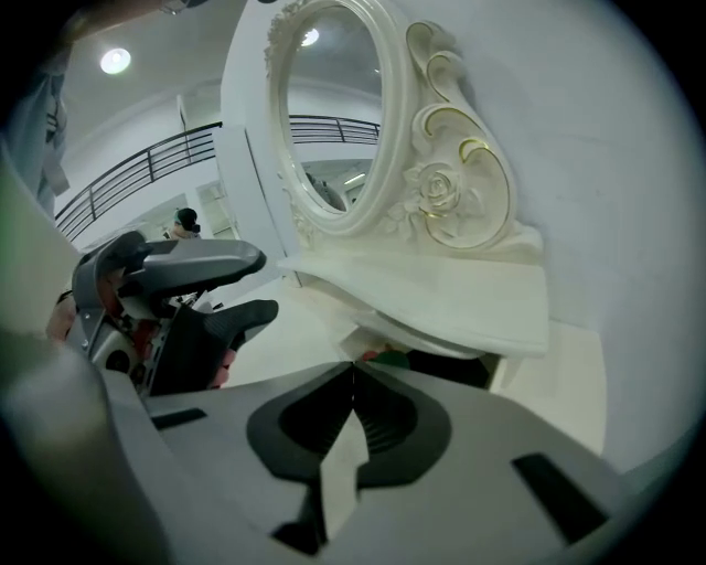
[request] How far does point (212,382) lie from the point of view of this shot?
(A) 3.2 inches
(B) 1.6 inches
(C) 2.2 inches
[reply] A
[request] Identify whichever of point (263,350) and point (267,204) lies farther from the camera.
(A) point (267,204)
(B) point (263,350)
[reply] A
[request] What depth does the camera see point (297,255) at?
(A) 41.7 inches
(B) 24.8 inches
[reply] B
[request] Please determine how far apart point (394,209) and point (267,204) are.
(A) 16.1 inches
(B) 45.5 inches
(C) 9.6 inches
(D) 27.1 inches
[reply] B
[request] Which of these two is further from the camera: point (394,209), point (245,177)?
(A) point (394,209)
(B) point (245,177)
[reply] B
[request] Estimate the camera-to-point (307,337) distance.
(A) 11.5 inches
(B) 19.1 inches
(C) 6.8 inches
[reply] A
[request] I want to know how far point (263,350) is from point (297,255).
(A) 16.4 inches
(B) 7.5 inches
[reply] A
